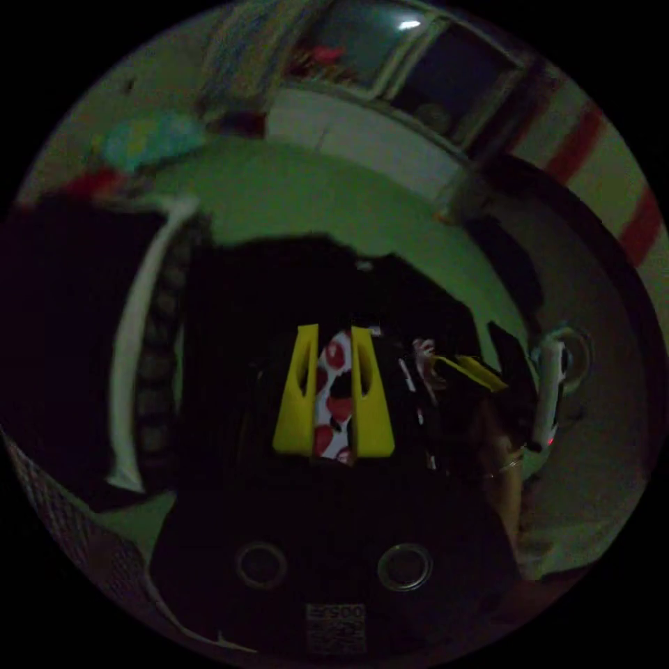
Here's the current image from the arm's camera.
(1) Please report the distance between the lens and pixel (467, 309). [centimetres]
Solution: 77cm.
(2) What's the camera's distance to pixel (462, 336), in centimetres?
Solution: 67cm.
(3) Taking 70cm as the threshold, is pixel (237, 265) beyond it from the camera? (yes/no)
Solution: No.
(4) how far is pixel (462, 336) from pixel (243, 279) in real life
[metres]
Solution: 0.76m.
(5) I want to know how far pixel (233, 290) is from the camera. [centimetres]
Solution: 42cm.
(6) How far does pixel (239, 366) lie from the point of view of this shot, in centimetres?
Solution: 36cm.
